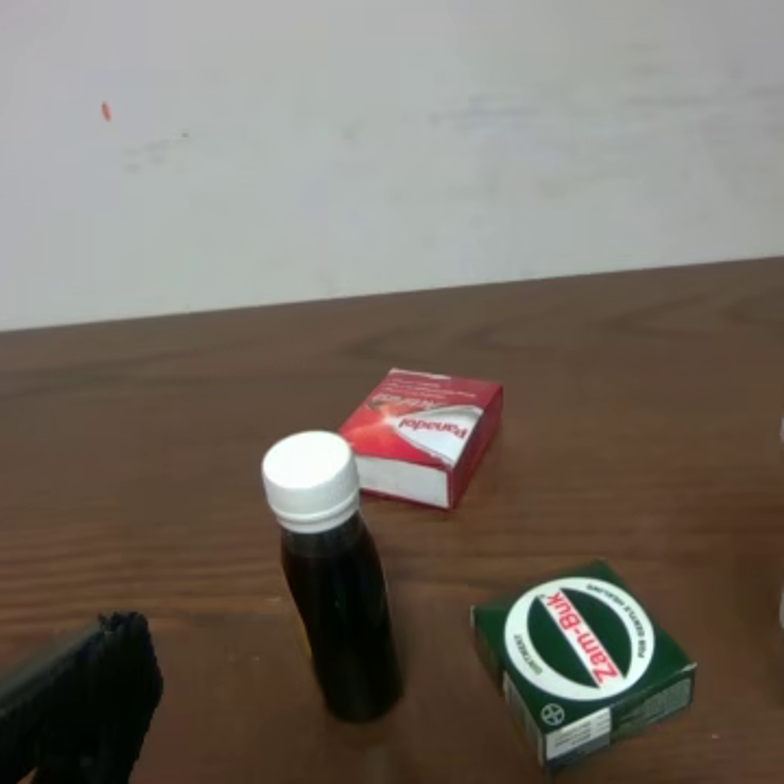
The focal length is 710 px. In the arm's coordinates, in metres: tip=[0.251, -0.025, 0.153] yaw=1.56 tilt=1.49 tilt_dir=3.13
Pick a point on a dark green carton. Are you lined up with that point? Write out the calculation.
Dark green carton: at (591, 671)
Going straight down, the gripper lands: below the picture
Error right in the picture: about 0.037 m
Error up in the picture: about 0.099 m
Picture right, in the arm's axes = (cos(yaw), sin(yaw)) = (cos(1.56), sin(1.56)) = (0.011, 1.000)
Picture up, in the arm's axes = (-sin(yaw), cos(yaw)) = (-1.000, 0.011)
Move = error right * picture right + error up * picture up = 0.037 * (0.011, 1.000) + 0.099 * (-1.000, 0.011) = (-0.099, 0.038) m
Target = tip + move = (0.251, -0.025) + (-0.099, 0.038) = (0.152, 0.013) m
Distance to move = sqrt((-0.099)^2 + 0.038^2) = 0.106 m
Lined up (within 0.02 m)? 0.106 >= 0.02, so no
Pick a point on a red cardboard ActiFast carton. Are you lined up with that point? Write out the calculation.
Red cardboard ActiFast carton: at (421, 427)
Going straight down, the gripper lands: below the picture
Error right in the picture: about -0.033 m
Error up in the picture: about 0.248 m
Picture right, in the arm's axes = (cos(yaw), sin(yaw)) = (cos(1.56), sin(1.56)) = (0.011, 1.000)
Picture up, in the arm's axes = (-sin(yaw), cos(yaw)) = (-1.000, 0.011)
Move = error right * picture right + error up * picture up = -0.033 * (0.011, 1.000) + 0.248 * (-1.000, 0.011) = (-0.248, -0.030) m
Target = tip + move = (0.251, -0.025) + (-0.248, -0.030) = (0.003, -0.055) m
Distance to move = sqrt((-0.248)^2 + (-0.030)^2) = 0.250 m
Lined up (within 0.02 m)? 0.250 >= 0.02, so no
